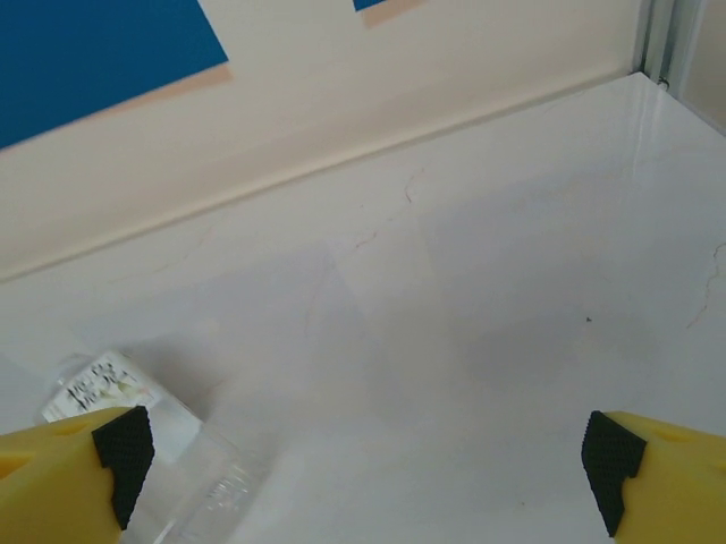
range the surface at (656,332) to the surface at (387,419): 0.166 m
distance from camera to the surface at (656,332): 0.258 m
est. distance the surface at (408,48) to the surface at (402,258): 0.210 m
